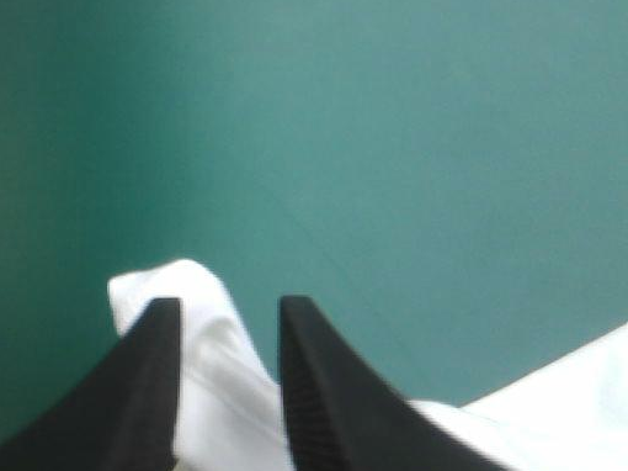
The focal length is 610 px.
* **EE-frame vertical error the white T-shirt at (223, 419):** 9.8 centimeters down
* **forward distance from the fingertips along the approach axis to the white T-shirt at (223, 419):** 8.7 centimeters
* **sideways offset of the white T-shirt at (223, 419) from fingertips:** 0.3 centimeters to the left
